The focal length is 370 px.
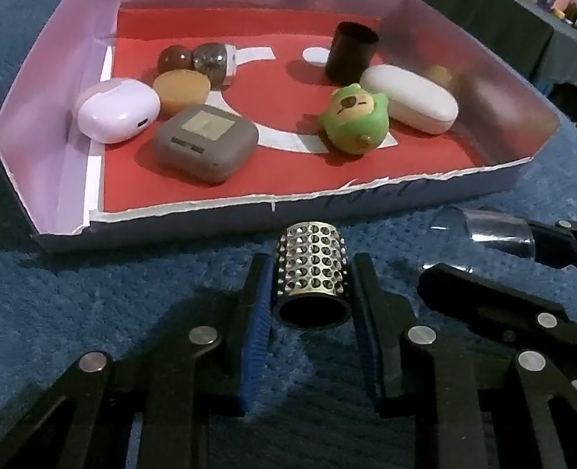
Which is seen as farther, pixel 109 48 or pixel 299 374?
pixel 109 48

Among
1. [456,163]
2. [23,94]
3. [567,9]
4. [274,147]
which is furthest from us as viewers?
[567,9]

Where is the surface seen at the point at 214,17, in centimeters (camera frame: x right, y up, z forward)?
(-6.6, 18.1, 26.8)

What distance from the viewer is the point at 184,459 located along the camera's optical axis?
5.1 cm

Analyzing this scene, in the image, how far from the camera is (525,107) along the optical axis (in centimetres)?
22.0

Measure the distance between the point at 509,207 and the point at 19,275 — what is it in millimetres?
302

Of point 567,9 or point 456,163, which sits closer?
point 456,163

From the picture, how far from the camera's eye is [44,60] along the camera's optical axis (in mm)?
141

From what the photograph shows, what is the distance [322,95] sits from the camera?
0.868 ft

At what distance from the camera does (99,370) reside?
7.0cm

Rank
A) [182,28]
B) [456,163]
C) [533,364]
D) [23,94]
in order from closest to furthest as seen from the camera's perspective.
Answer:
[533,364]
[23,94]
[456,163]
[182,28]

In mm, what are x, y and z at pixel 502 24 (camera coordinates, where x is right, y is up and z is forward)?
(727, 682, 934)

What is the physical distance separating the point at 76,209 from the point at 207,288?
0.078m

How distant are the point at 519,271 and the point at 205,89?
0.202 meters

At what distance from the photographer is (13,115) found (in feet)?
0.348

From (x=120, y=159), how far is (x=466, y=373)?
0.189 metres

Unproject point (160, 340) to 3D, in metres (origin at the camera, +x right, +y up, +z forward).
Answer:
(-0.051, -0.044, 0.138)

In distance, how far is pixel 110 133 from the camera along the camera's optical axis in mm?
177

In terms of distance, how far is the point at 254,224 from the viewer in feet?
0.527

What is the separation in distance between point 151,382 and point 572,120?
232.7 centimetres

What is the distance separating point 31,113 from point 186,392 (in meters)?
0.138

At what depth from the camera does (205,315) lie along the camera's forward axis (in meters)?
0.149

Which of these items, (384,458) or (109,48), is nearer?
(384,458)
